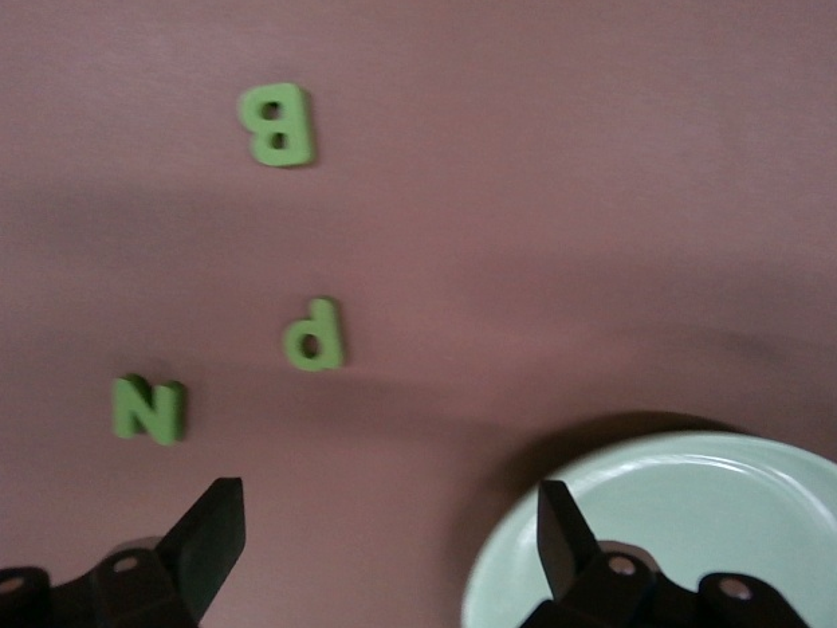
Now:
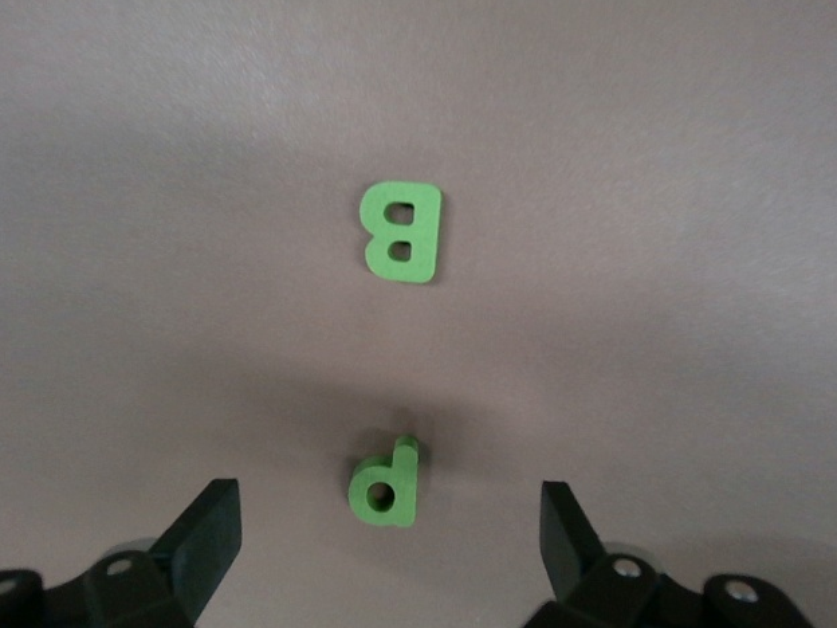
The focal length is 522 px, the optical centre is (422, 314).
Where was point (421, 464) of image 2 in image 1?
[338, 314]
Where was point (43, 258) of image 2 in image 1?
[15, 206]
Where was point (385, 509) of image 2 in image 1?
[317, 356]
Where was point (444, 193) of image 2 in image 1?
[303, 89]
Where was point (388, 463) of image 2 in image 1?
[310, 317]
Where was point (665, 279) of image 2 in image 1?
[494, 122]
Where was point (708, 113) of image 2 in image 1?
out of view
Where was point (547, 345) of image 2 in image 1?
[413, 197]
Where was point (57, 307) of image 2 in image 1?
[34, 245]
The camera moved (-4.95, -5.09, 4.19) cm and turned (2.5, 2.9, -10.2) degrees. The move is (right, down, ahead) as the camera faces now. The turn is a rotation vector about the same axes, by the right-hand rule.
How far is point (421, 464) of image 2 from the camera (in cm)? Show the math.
In image 1: (338, 314)
Lens distortion: small
Without the rotation = (338, 314) rotated by (-2.5, -2.9, 10.2) degrees = (310, 319)
Parallax in y = 319 − 464 = -145 px
Pixels from centre = 319 − 314 = 5 px
Depth = (focal length × move down − pixels from centre × move ahead) / parallax = (522 × (-5.09) − 5 × 4.19) / (-145) = (-2656.98 − 20.95) / (-145) = -2677.93 / (-145) = 18.5 cm
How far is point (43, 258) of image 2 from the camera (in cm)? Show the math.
In image 1: (15, 206)
Lens distortion: small
Without the rotation = (15, 206) rotated by (-2.5, -2.9, 10.2) degrees = (1, 151)
Parallax in y = 151 − 258 = -107 px
Pixels from centre = 151 − 314 = -163 px
Depth = (focal length × move down − pixels from centre × move ahead) / parallax = (522 × (-5.09) − (-163) × 4.19) / (-107) = (-2656.98 − (-682.97)) / (-107) = -1974.01 / (-107) = 18.4 cm
